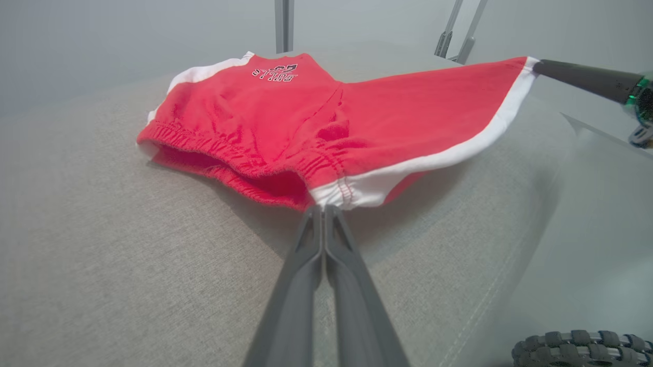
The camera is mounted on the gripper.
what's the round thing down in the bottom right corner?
it looks like a black wheel with a chunky, knobbly tread.
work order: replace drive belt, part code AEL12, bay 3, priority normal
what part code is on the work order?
AEL12
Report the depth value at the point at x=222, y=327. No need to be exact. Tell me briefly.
Somewhere near 0.14 m.
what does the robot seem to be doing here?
handling or folding clothing
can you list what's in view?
red and white shorts on a grey surface, some dark gripper arms, and part of a chunky black wheel.
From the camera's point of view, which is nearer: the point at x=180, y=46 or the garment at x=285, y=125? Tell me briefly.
The garment at x=285, y=125 is nearer.
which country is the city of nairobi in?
kenya
